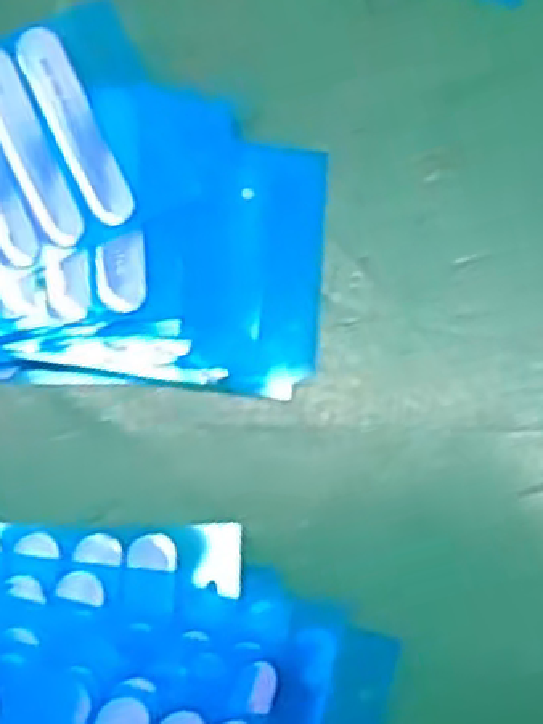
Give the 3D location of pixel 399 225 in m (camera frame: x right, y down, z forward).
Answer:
(0.031, -0.034, 0.265)

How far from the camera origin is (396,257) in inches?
10.41

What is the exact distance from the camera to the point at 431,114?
0.874 ft

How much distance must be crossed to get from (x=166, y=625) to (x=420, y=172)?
12.0 centimetres

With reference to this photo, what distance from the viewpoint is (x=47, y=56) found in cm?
25.3

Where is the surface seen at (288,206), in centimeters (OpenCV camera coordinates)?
(0.4, -3.8, 26.4)

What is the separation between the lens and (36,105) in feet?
0.830

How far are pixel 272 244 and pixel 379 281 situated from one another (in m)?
0.027

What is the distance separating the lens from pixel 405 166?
0.266m

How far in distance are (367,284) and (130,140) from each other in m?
0.065

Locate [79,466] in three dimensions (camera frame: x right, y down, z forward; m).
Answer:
(-0.044, 0.023, 0.261)

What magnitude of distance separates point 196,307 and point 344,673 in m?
0.089

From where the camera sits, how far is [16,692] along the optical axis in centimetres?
21.8

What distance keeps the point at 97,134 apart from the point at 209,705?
0.415 ft

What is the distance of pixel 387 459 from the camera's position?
259 millimetres

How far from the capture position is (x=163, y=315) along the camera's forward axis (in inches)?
9.94

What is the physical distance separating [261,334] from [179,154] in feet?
0.152

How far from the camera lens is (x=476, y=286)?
0.261 m
